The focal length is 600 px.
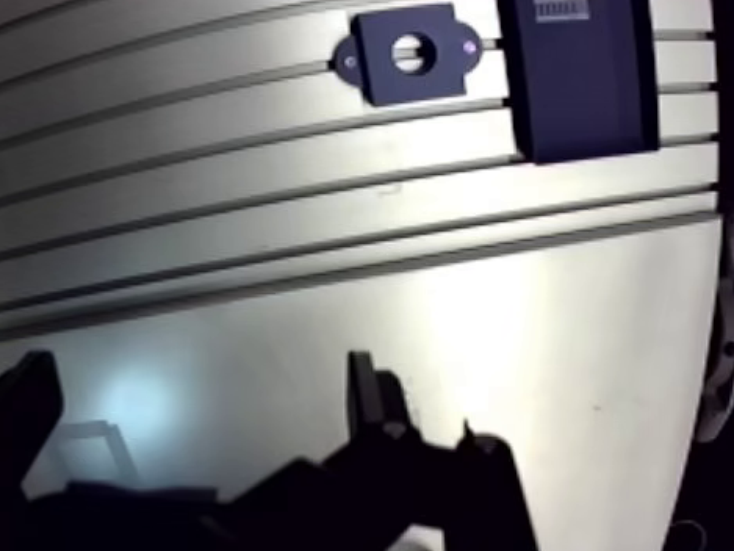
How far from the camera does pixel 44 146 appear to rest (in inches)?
17.71

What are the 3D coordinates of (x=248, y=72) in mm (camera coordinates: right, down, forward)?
(-91, -161, 450)

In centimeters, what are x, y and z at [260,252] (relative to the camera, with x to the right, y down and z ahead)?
(-9.1, -2.0, 50.8)

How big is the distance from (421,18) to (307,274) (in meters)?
0.238

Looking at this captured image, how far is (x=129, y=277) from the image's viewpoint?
19.99 inches

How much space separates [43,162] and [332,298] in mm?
281

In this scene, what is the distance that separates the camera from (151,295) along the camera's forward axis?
20.15 inches

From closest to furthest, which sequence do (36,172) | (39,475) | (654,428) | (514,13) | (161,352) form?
1. (514,13)
2. (36,172)
3. (161,352)
4. (39,475)
5. (654,428)

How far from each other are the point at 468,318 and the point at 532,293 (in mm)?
65

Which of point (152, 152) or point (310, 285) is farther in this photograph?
point (310, 285)

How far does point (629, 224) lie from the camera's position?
53.3cm

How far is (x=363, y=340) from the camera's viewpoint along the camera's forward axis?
21.27 inches

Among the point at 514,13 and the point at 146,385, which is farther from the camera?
the point at 146,385

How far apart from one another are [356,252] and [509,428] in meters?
0.247

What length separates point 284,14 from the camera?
1.449ft

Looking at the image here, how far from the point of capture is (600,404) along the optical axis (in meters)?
0.596

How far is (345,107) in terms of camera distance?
1.539 ft

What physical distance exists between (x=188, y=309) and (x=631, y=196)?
42.1cm

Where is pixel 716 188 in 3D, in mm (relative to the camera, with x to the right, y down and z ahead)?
(357, -90, 531)

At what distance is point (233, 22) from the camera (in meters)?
0.439

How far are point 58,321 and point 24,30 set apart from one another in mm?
272

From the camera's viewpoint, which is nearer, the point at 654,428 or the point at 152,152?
the point at 152,152

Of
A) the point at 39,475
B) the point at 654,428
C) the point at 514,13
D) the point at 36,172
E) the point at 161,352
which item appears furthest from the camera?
the point at 654,428
